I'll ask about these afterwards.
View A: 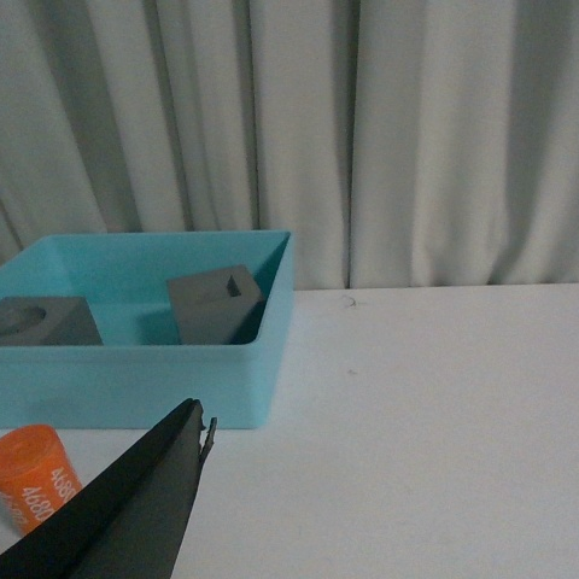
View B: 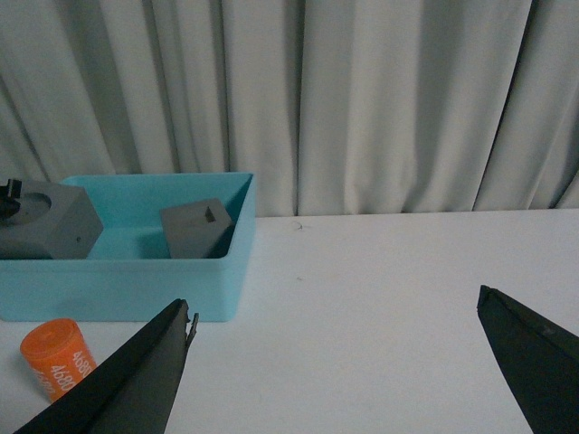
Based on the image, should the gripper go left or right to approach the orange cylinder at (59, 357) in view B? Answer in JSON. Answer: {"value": "left"}
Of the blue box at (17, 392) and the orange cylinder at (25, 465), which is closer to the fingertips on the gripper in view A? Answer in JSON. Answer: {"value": "orange cylinder"}
